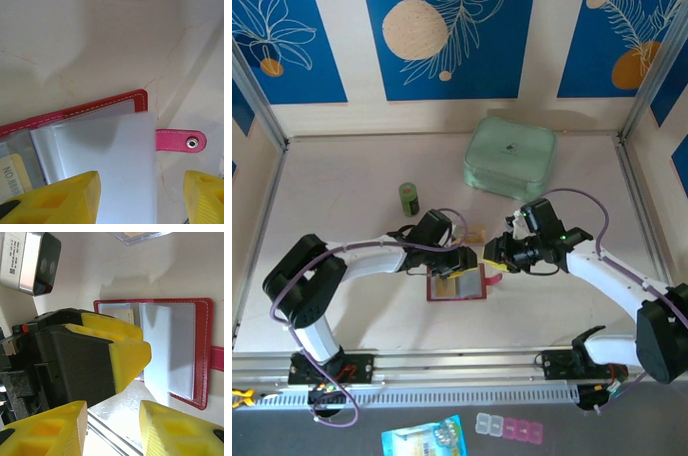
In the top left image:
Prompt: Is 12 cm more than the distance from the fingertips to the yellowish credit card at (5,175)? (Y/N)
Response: Y

